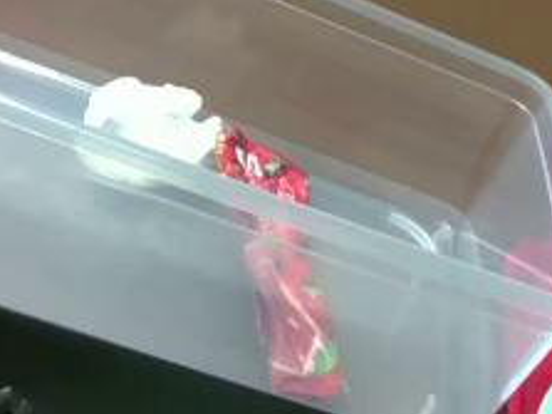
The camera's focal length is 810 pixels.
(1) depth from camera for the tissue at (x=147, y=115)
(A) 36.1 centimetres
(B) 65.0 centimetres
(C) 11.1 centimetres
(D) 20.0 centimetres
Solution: (A)
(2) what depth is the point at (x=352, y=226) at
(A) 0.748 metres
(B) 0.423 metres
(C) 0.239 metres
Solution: (C)
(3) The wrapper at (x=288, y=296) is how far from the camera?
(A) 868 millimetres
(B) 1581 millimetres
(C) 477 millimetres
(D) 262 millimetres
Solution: (D)
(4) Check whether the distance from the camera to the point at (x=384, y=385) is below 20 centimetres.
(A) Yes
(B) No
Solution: (B)
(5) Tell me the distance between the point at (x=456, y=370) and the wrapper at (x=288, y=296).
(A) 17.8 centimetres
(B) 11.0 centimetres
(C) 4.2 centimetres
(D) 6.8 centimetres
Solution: (D)
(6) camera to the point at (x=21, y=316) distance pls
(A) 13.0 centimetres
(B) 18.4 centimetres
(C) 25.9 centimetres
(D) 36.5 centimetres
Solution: (C)
